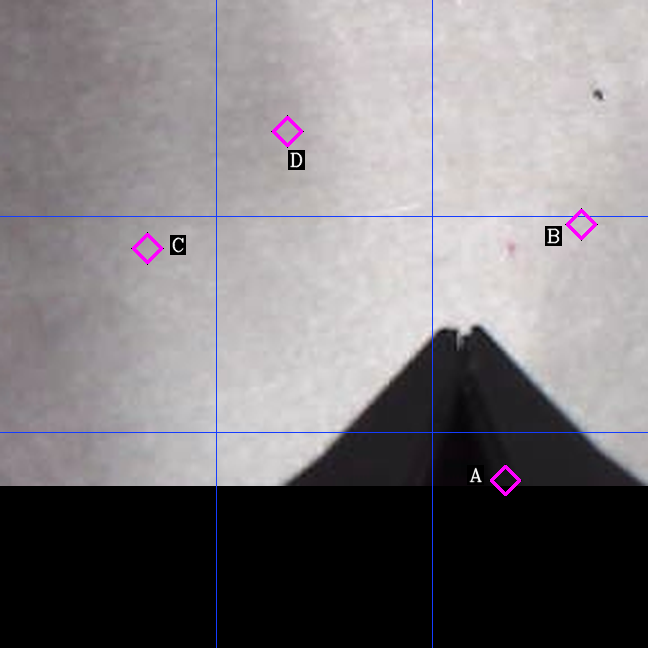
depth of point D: 23.9 cm
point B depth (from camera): 25.9 cm
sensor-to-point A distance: 9.2 cm
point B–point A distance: 17.7 cm
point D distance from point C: 4.1 cm
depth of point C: 22.9 cm
